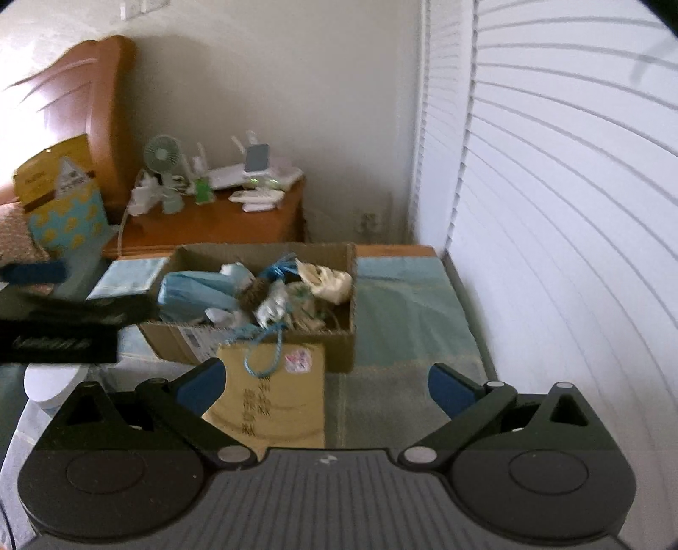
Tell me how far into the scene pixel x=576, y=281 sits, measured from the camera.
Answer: 17.8 cm
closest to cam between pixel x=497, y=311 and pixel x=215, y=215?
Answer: Pixel x=497, y=311
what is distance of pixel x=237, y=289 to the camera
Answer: 33.7 cm
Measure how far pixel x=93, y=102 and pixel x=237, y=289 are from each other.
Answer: 84.4 cm
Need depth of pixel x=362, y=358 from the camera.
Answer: 31.9 cm
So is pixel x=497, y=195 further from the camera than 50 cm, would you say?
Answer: Nope
